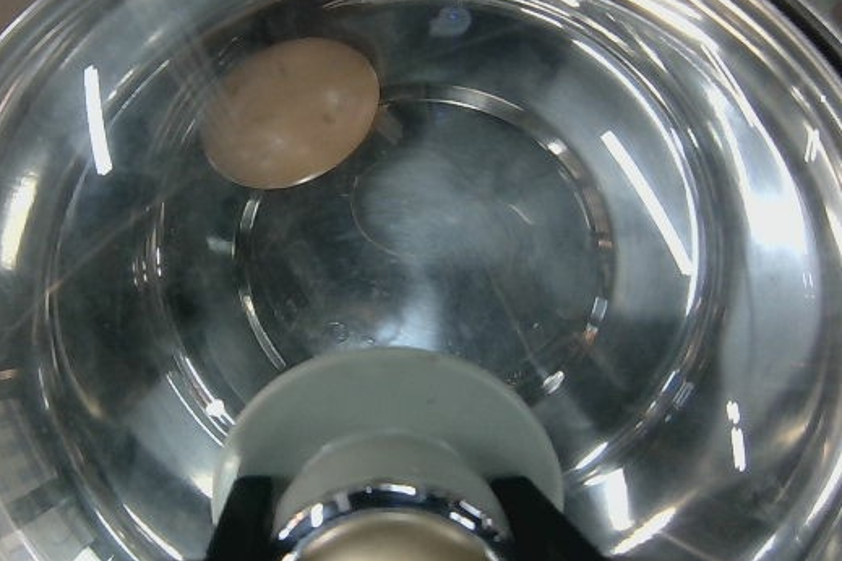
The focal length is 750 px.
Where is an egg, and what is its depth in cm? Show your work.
Position in the image: (296, 107)
Endpoints: (206, 155), (374, 71)
Size in the image = sqrt((374 - 206)^2 + (155 - 71)^2) = 188 px
True size: about 5.9 cm
Depth = focal length * true size / size in the image = 750 * 5.9 / 188 = 23.5 cm
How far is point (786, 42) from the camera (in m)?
0.153
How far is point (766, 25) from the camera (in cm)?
15.2
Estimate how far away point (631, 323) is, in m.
0.260
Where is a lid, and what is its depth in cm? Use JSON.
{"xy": [579, 200], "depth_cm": 26.0}
